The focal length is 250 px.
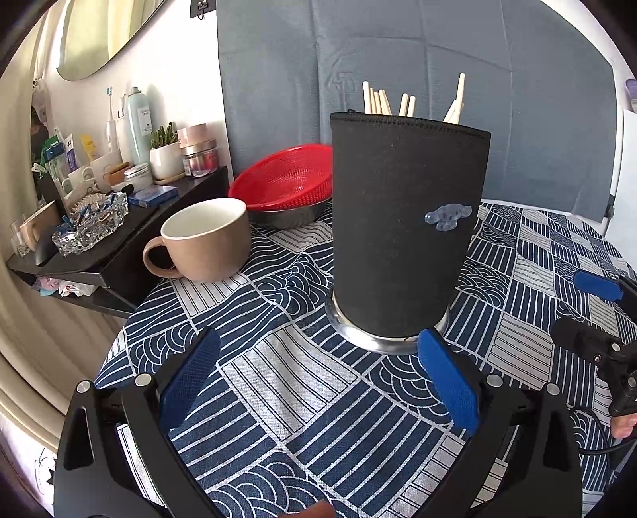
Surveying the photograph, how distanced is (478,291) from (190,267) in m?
0.304

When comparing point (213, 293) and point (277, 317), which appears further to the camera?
point (213, 293)

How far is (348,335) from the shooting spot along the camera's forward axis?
18.9cm

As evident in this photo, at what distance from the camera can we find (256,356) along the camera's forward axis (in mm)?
169

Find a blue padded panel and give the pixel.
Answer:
(458, 59)

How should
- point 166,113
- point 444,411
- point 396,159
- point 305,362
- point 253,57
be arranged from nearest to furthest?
point 396,159
point 444,411
point 305,362
point 253,57
point 166,113

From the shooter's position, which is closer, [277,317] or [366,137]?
[366,137]

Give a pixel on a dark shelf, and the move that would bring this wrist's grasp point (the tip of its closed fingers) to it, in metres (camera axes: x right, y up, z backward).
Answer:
[131,226], offset (-0.225, 0.074, -0.101)

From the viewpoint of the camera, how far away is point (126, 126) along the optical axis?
0.332 meters

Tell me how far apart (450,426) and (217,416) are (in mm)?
157

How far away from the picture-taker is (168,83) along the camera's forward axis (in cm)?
33.6

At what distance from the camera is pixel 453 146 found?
0.314 feet

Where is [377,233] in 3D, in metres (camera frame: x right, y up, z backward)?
(0.033, 0.015, -0.134)

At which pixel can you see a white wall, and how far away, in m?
[191,79], 0.338 m

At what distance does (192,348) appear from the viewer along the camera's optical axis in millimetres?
83

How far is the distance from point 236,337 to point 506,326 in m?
0.251

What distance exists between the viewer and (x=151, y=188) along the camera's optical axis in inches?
13.35

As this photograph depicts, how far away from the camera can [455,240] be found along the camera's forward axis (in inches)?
5.01

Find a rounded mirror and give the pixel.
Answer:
(104, 36)

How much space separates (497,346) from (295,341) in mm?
177

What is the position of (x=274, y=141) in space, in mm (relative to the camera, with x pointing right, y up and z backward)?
(-82, 219, -416)
